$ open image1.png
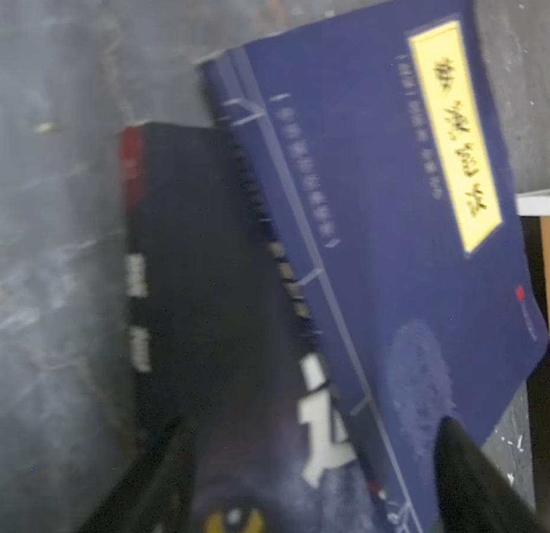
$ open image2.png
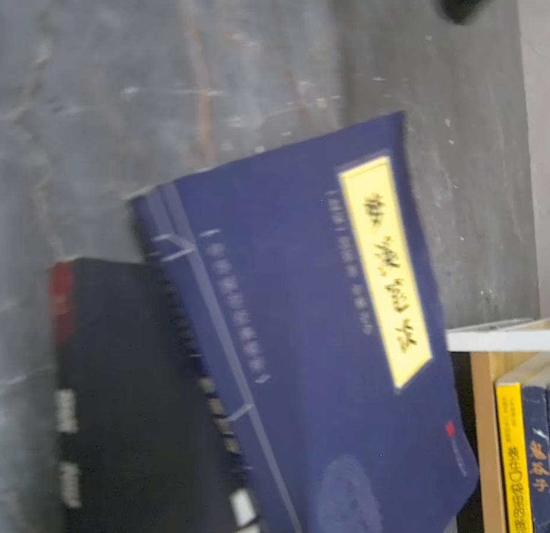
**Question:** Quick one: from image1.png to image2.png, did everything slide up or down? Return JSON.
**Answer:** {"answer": "down"}

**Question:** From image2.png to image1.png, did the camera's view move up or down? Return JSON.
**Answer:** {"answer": "down"}

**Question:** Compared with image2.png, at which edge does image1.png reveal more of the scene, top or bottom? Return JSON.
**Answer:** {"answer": "bottom"}

